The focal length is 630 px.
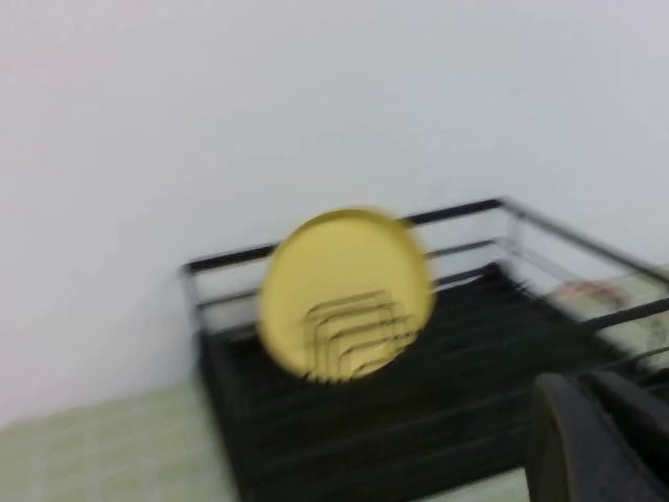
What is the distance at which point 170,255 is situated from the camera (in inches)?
28.62

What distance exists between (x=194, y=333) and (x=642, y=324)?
54.6 cm

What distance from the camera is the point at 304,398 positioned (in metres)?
0.676

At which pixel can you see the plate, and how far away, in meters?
(345,294), 0.694 meters

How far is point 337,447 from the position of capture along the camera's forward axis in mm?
578

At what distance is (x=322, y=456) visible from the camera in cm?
57.3

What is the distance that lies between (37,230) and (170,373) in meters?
0.233

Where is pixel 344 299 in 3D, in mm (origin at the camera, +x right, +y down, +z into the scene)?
(15, 44, 694)

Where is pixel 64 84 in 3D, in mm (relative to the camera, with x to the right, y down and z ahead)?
(-259, -171, 619)

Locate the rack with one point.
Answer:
[460, 214]

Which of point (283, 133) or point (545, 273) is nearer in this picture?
point (283, 133)

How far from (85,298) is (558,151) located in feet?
2.033

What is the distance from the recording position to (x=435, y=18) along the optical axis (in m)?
0.719

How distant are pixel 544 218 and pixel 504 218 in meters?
0.053

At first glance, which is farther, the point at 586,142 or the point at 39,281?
the point at 586,142

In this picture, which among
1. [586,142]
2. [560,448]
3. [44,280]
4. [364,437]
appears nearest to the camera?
[560,448]

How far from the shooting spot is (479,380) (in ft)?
2.256

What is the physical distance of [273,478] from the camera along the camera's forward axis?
0.555 meters

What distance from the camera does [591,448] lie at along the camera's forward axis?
8.4 centimetres
